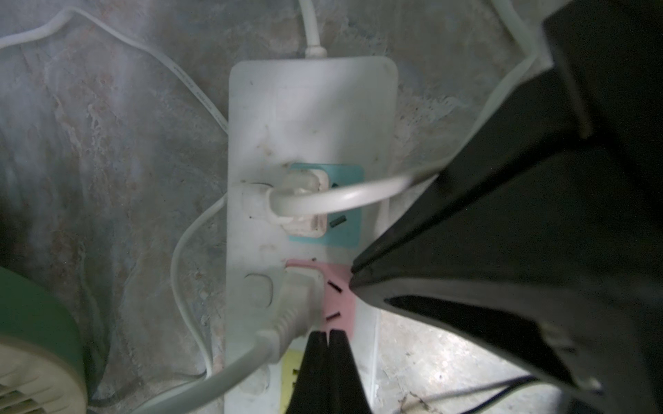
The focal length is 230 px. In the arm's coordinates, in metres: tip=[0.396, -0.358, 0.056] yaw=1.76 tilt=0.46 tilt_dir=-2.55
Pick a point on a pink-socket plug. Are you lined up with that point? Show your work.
Pink-socket plug: pixel (299, 297)
Going straight down, the gripper lands at: (332, 325)
Offset right in the picture: about -0.011 m
Offset up in the picture: about 0.016 m
Picture right, in the arm's axes = (cos(yaw), sin(yaw)) = (cos(1.76), sin(1.76)) = (-0.188, 0.982)
Picture up, in the arm's axes = (-sin(yaw), cos(yaw)) = (-0.982, -0.188)
Move = offset right * picture right + offset up * picture up = -0.011 * (-0.188, 0.982) + 0.016 * (-0.982, -0.188) = (-0.014, -0.014) m
Goal = tip + move = (0.396, -0.358) + (-0.014, -0.014) = (0.382, -0.372) m
Length of the move = sqrt((-0.014)^2 + (-0.014)^2) = 0.01980 m
Lined up (within 0.02 m)? 0.01980 < 0.02, so yes
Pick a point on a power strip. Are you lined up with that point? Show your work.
Power strip: pixel (312, 108)
Going straight down, the gripper lands at: (332, 325)
Offset right in the picture: about -0.010 m
Offset up in the picture: about 0.093 m
Picture right, in the arm's axes = (cos(yaw), sin(yaw)) = (cos(1.76), sin(1.76)) = (-0.188, 0.982)
Picture up, in the arm's axes = (-sin(yaw), cos(yaw)) = (-0.982, -0.188)
Move = offset right * picture right + offset up * picture up = -0.010 * (-0.188, 0.982) + 0.093 * (-0.982, -0.188) = (-0.089, -0.027) m
Goal = tip + move = (0.396, -0.358) + (-0.089, -0.027) = (0.307, -0.385) m
Length of the move = sqrt((-0.089)^2 + (-0.027)^2) = 0.093 m
Lined up (within 0.02 m)? 0.093 >= 0.02, so no
